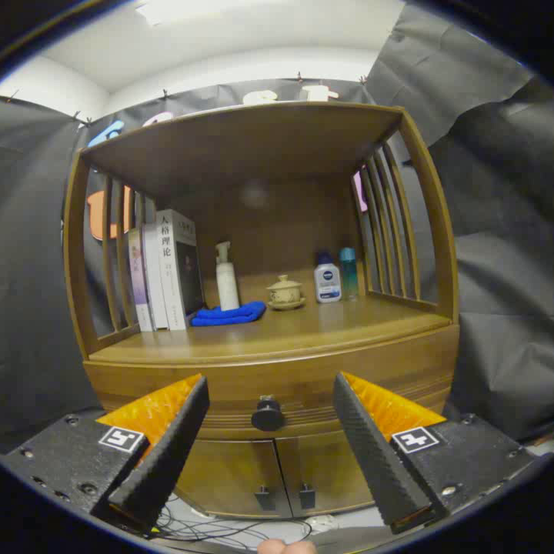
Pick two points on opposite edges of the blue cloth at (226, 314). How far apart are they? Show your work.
Physical span ≈ 16.4 cm
Edge pixels: (192, 320), (265, 309)
Apparent span = √((265 - 192)² + (320 - 309)²) = 74 px
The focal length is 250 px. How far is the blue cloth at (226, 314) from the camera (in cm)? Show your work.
Depth = focal length × physical span / apparent span = 250 × 16.4 / 74 = 55.4 cm
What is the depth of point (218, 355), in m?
0.304
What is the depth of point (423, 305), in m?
0.381
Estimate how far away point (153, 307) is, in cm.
48.8
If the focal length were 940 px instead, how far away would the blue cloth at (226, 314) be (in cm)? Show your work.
Depth = focal length × physical span / apparent span = 940 × 16.4 / 74 = 208.3 cm
